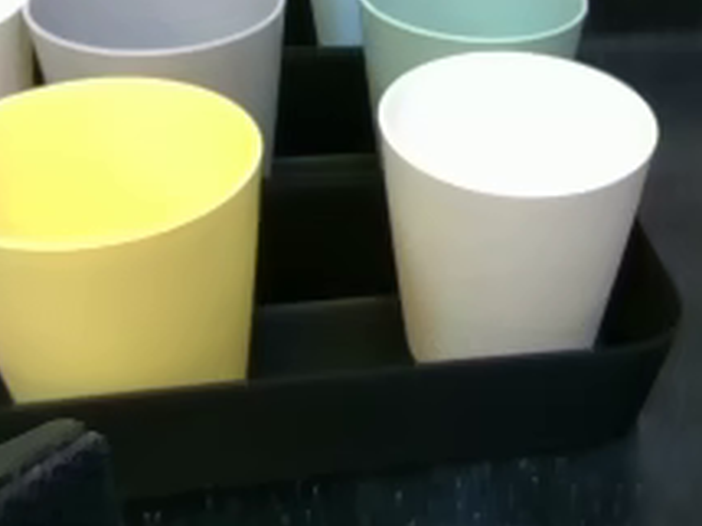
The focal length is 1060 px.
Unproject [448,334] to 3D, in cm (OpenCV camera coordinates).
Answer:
(2.8, 2.0, 29.4)

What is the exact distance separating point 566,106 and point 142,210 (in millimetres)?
125

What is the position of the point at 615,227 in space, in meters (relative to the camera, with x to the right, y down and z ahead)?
(0.069, -0.009, 0.269)

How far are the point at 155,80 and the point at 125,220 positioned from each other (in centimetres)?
4.5

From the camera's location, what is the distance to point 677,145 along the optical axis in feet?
1.499

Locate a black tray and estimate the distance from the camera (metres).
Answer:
(357, 410), 0.282 metres

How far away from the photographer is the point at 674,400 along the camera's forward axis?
1.059 feet

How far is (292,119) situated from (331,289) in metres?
0.084

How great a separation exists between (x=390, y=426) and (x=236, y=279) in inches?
2.25

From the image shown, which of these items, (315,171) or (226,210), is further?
(315,171)

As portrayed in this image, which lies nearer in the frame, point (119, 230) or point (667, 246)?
point (119, 230)

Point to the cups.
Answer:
(99,233)

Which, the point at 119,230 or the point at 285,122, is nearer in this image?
the point at 119,230

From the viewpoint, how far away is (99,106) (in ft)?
0.979

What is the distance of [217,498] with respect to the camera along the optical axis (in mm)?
300

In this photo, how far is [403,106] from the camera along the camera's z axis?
0.991ft

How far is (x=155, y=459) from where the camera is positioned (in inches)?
11.21

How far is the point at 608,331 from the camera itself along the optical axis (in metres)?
0.321

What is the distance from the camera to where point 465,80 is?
12.24 inches
